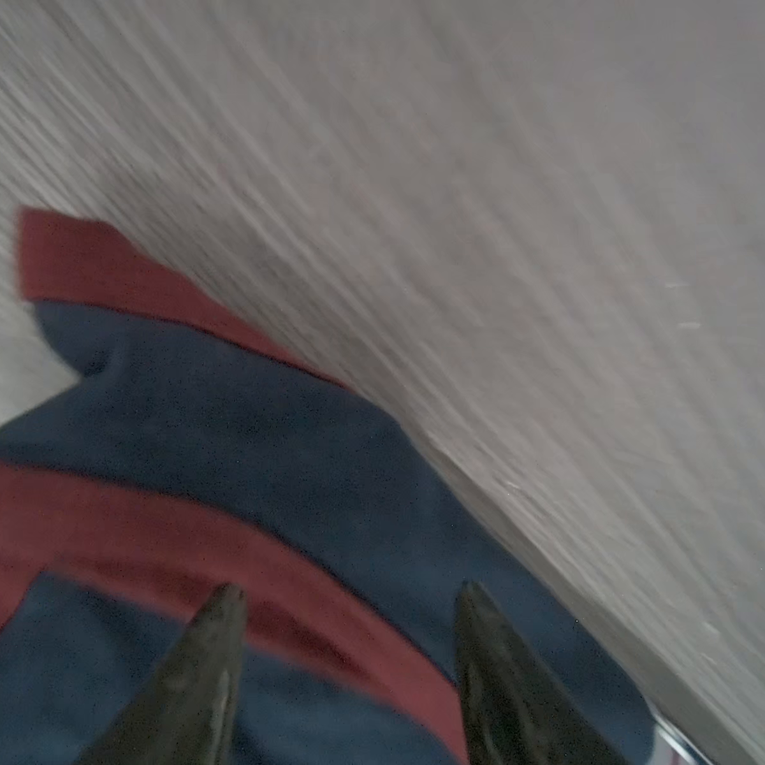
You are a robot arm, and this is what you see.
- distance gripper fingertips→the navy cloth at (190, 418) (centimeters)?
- about 6.0 centimeters
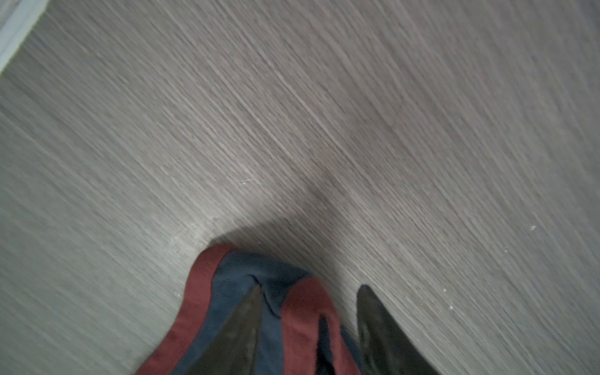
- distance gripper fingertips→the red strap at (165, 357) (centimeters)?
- about 12.5 centimeters
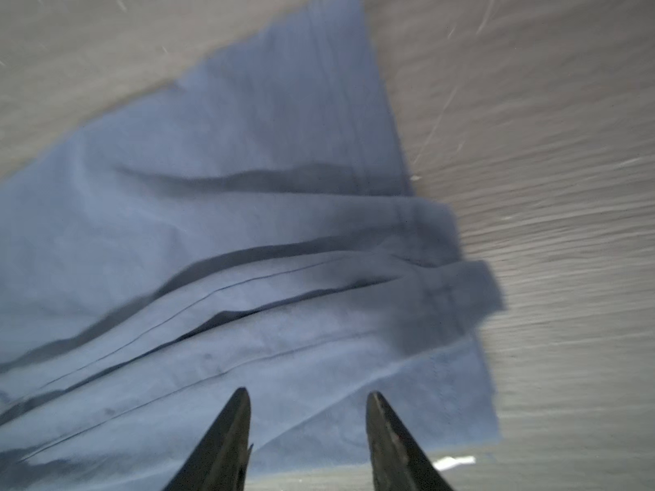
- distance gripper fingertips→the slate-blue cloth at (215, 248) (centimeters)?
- about 10.0 centimeters
